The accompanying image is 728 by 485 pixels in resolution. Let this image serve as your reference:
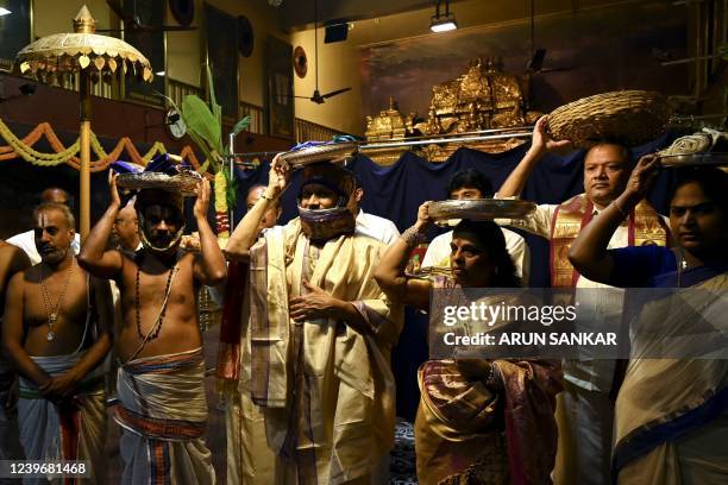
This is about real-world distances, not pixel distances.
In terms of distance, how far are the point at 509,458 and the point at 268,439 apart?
104cm

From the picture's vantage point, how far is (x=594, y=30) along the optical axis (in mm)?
11672

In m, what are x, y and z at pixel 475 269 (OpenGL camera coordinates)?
(0.40, -0.10, -2.17)

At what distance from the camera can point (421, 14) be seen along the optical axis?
11844mm

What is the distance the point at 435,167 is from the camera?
471 cm

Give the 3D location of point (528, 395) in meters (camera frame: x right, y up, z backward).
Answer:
(0.57, -0.53, -2.06)

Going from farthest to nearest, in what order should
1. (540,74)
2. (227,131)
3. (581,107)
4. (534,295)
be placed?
1. (540,74)
2. (227,131)
3. (581,107)
4. (534,295)

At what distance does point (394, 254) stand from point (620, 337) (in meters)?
0.85

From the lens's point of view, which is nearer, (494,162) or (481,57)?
(494,162)

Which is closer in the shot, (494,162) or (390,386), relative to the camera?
(390,386)

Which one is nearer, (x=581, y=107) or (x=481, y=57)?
(x=581, y=107)

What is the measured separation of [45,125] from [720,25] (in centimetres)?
713

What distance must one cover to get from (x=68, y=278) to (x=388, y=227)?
5.77 feet

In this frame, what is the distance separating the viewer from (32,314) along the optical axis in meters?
2.92

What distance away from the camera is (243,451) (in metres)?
2.71

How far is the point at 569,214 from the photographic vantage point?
2.71 m

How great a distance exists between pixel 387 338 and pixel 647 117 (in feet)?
4.35

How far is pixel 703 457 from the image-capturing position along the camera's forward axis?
1688 mm

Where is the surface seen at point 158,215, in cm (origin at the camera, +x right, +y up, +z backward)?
(-94, 12, -274)

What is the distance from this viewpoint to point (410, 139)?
4125mm

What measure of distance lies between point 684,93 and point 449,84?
13.8ft

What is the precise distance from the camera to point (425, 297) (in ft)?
7.64

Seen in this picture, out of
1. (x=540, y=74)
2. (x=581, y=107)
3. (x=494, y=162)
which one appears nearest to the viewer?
(x=581, y=107)
